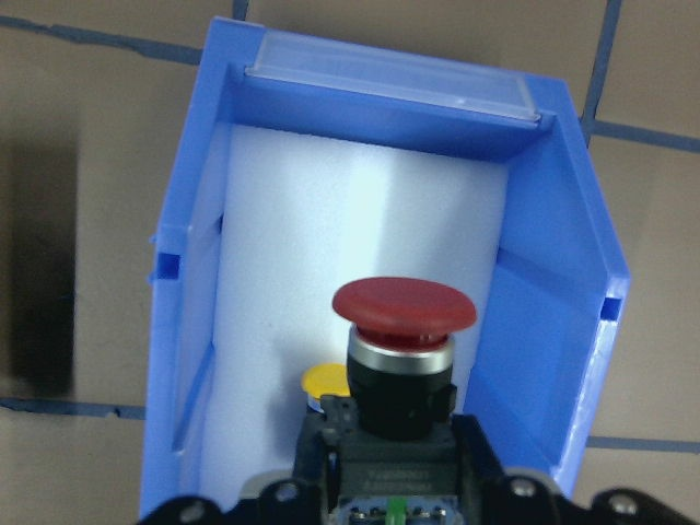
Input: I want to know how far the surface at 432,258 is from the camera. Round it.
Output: The surface at 432,258 sits about 0.32 m away.
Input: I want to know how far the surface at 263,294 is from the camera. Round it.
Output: The surface at 263,294 sits about 0.31 m away.
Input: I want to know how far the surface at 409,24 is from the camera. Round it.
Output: The surface at 409,24 sits about 0.32 m away.
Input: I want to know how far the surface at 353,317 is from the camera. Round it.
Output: The surface at 353,317 sits about 0.14 m away.
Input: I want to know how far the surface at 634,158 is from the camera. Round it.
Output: The surface at 634,158 sits about 0.36 m away.
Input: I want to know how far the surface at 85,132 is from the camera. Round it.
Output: The surface at 85,132 sits about 0.31 m away.
